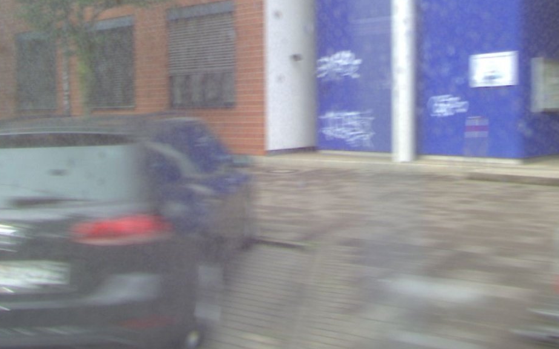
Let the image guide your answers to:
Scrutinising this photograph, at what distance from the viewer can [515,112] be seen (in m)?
11.0

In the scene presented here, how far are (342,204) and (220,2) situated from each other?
306 inches

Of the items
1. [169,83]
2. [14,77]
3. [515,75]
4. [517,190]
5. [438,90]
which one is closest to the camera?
[517,190]

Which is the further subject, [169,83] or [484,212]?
[169,83]

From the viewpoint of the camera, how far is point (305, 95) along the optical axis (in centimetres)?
1527

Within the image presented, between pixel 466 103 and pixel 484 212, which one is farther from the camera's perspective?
pixel 466 103

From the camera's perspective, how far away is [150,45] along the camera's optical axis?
15994 mm

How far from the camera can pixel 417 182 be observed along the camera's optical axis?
1041cm

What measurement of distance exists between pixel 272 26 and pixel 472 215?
26.0 feet

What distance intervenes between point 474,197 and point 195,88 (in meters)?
9.08

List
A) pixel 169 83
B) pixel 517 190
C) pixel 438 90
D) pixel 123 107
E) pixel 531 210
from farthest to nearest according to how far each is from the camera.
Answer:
pixel 123 107
pixel 169 83
pixel 438 90
pixel 517 190
pixel 531 210

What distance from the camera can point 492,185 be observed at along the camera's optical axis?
31.7 feet

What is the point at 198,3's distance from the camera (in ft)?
48.7

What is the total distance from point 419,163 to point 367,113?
6.50 ft

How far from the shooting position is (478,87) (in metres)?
11.4

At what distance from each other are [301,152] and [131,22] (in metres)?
6.02

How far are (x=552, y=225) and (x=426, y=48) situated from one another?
6.15 meters

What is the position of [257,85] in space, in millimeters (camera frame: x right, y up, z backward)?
(-528, 2034, -13949)

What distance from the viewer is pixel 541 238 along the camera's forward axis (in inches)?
247

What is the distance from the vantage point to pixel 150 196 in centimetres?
323

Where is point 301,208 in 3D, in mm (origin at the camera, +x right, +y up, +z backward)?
(312, -456, -8328)

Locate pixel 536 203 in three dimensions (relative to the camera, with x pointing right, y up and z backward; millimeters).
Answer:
(3489, -376, -8095)

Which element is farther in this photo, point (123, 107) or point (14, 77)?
point (14, 77)
